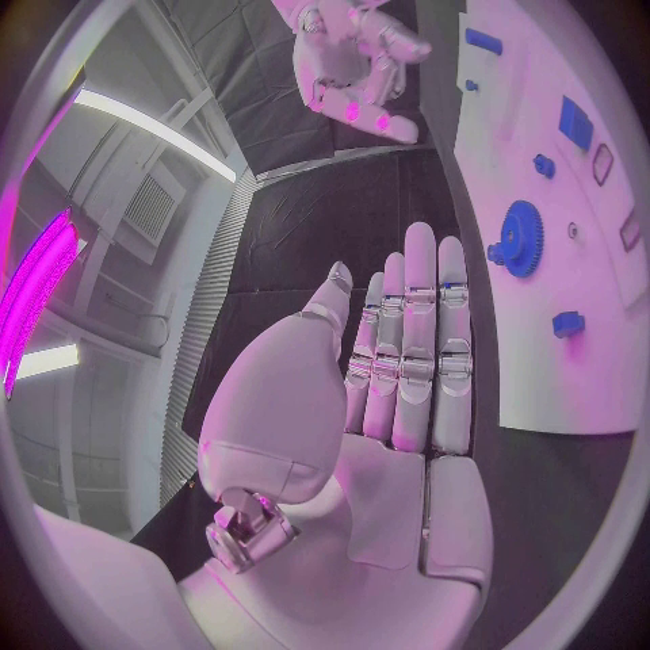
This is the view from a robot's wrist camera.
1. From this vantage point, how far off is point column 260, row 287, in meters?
0.960 m
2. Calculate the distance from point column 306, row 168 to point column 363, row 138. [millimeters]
427 mm
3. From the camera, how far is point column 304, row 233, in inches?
36.9 in
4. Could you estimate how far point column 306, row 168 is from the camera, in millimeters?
1103 mm
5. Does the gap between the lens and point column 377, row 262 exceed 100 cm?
No
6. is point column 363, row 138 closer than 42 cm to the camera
No
